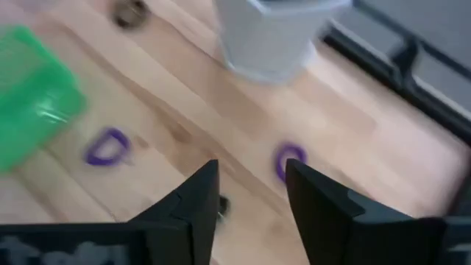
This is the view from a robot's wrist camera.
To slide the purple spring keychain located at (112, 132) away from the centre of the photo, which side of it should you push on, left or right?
right

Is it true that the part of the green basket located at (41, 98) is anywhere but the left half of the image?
no

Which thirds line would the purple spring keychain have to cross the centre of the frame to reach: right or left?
right

